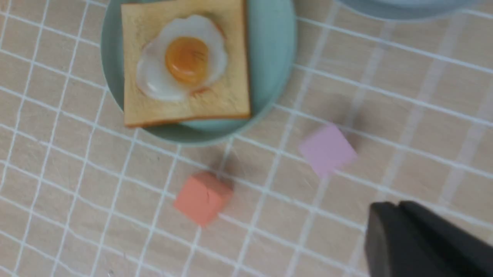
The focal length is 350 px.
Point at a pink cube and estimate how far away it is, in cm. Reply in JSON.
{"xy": [326, 149], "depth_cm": 27.9}
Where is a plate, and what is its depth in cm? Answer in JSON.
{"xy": [271, 12], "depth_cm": 30.8}
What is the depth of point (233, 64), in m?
0.303
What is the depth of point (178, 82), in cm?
30.7
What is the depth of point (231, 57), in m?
0.303
